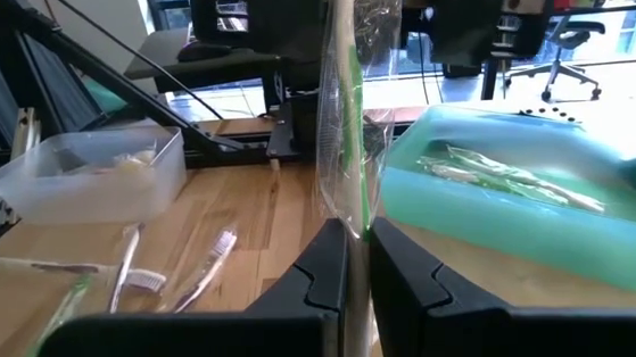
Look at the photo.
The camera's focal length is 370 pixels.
(1) what is distance of the spot at pixel [214, 304] to the camera
In cm, please. Just the number.
Solution: 31.7
(2) Judging from the image, how far is the spot at pixel [605, 93] from the spot at pixel [511, 216]? In cm, please. Just the number.
Solution: 323.0
(3) I'd like the distance from the camera to the spot at pixel [511, 216]. In cm, please. Just the number.
Solution: 31.2
(4) Work out which of the spot at pixel [234, 263] and the spot at pixel [605, 93] is closer to the camera.
Solution: spot at pixel [234, 263]
